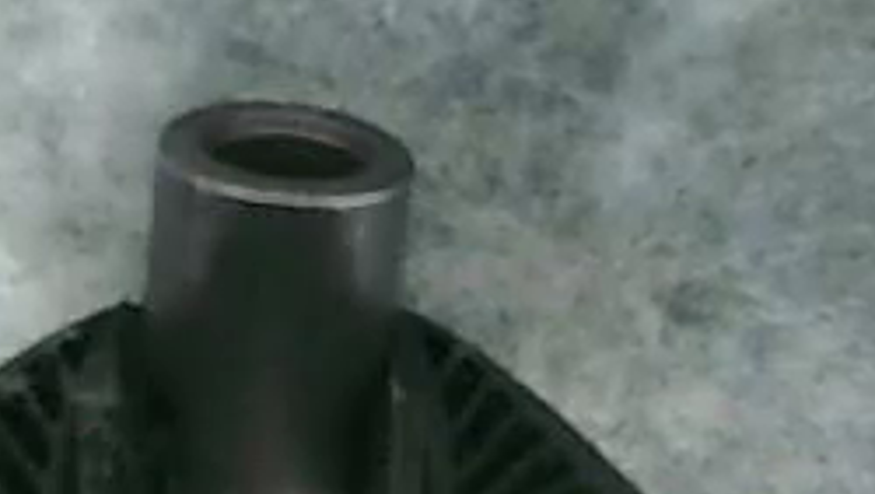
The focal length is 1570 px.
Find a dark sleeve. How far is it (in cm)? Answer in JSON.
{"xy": [271, 232], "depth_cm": 10.8}
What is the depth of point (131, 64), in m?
0.125
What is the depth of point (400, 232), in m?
0.114
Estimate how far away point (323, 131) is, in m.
0.121
